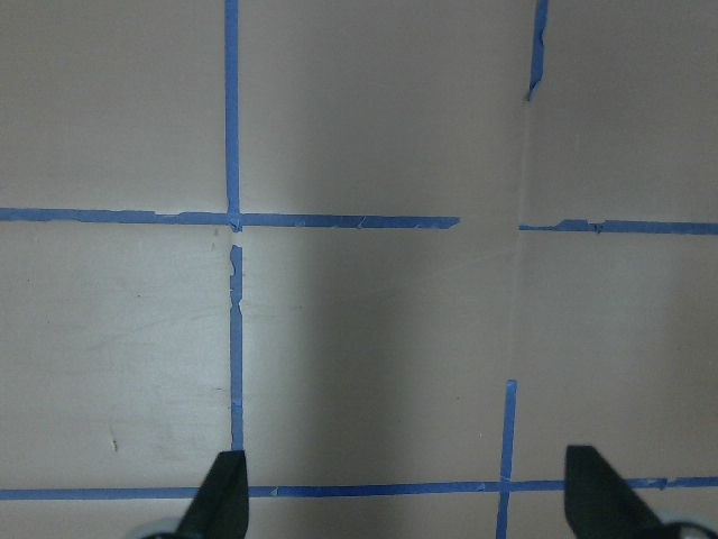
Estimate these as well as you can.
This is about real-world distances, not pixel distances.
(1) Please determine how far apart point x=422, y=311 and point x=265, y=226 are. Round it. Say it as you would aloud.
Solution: fifteen centimetres
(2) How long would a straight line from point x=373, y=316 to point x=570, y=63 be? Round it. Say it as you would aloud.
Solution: twenty-seven centimetres
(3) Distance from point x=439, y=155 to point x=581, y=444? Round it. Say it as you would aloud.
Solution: twenty-nine centimetres
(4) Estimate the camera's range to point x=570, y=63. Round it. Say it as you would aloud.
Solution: forty-three centimetres
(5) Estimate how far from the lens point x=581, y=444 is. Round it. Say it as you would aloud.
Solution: forty-eight centimetres
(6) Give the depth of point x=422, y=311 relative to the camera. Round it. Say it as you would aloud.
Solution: forty-five centimetres
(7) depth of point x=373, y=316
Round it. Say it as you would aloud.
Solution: forty-five centimetres
